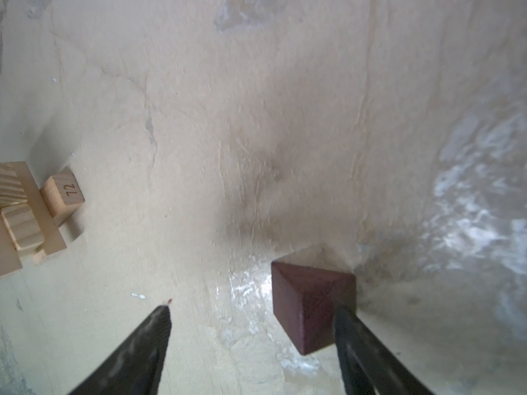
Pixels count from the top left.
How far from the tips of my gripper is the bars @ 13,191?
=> 0.182 m.
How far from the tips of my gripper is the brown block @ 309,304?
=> 0.026 m.
